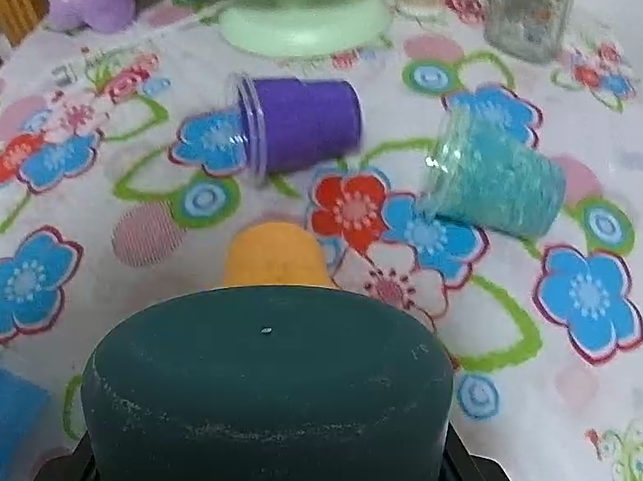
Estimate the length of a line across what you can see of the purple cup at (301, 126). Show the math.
Actual span ≈ 6.2 cm
Edges: (291, 77), (310, 166)
Span in pixels = √((310 - 291)² + (166 - 77)²) = 91 px
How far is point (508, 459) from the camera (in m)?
0.232
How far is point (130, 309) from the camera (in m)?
0.308
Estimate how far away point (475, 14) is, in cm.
47.1
